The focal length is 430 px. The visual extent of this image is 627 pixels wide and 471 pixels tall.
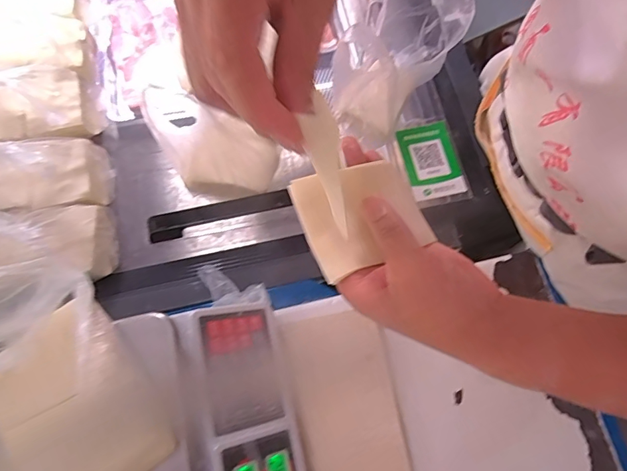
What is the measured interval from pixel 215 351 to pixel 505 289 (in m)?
0.361

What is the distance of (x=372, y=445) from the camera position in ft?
1.579

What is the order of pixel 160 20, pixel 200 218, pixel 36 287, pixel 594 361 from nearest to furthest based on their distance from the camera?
1. pixel 594 361
2. pixel 36 287
3. pixel 200 218
4. pixel 160 20

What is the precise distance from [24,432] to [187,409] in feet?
0.418

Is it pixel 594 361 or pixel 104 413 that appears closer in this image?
pixel 594 361

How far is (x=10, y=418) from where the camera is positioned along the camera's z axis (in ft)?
1.237

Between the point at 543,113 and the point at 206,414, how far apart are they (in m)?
0.413

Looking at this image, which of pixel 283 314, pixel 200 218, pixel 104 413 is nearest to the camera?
pixel 104 413

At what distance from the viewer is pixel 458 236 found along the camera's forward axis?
605 millimetres

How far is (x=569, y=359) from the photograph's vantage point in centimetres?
27.4

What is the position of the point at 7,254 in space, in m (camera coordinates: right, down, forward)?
(-0.395, 0.024, 0.588)

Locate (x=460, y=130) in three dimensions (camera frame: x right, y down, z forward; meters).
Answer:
(0.234, -0.166, 0.675)

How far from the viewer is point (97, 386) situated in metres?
0.389

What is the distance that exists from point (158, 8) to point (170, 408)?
3.710 ft

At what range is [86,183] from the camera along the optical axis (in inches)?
24.18

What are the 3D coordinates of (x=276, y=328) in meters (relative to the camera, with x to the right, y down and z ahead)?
(-0.044, 0.111, 0.526)

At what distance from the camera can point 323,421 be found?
0.492m

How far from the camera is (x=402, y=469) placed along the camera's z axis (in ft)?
1.553

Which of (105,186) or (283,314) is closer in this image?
(283,314)

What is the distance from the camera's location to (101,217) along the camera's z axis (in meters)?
0.602

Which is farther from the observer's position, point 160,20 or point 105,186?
point 160,20

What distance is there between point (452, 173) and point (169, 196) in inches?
22.13

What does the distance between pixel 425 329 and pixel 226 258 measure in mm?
383
